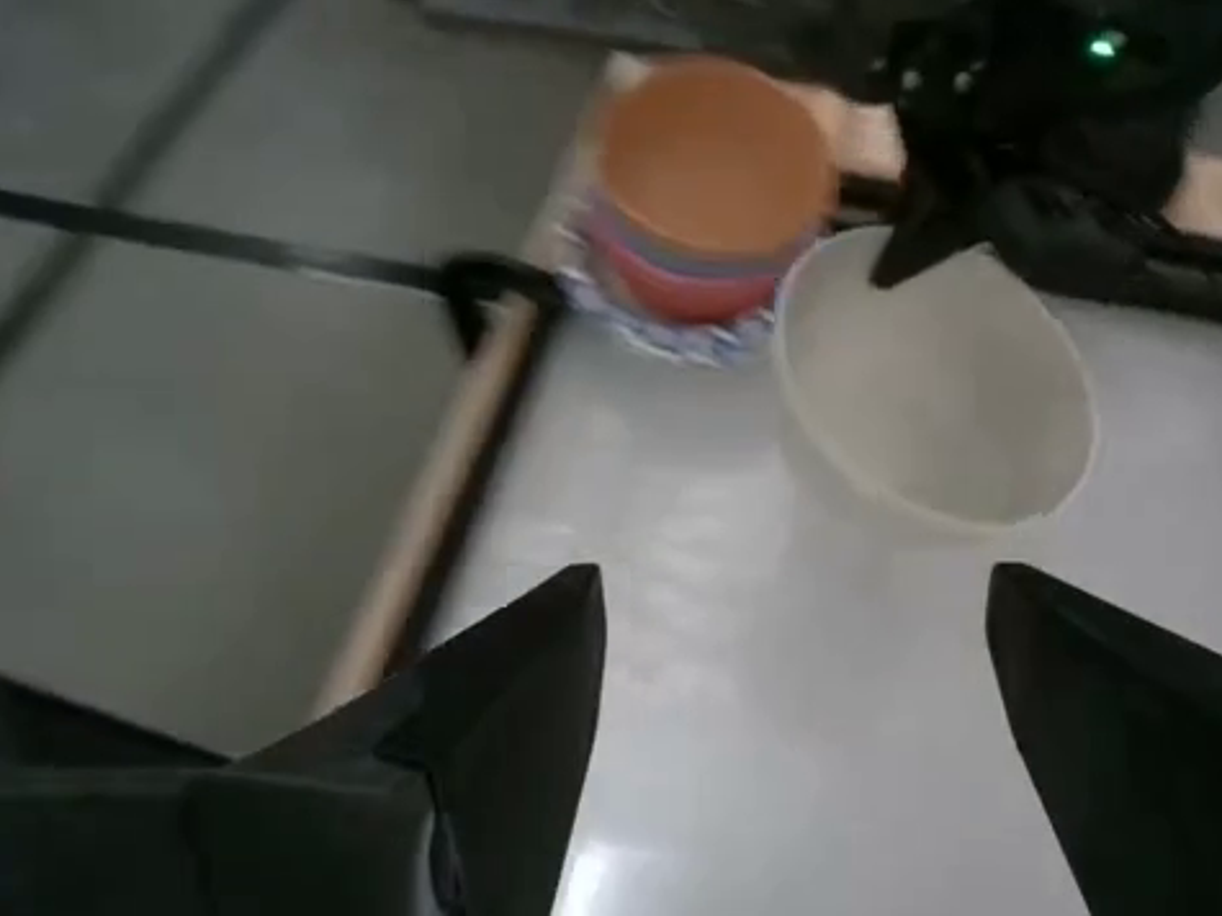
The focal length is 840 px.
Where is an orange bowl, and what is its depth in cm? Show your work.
Location: (716, 158)
Edge pixels: (600, 158), (829, 158)
Span in the image = 829 − 600 = 229 px
True span ≈ 13.6 cm
Distance from the camera = focal length × true span / span in the image = 840 × 13.6 / 229 = 49.9 cm
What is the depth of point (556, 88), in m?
2.089
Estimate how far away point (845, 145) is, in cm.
70.1
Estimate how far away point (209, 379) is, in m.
1.631
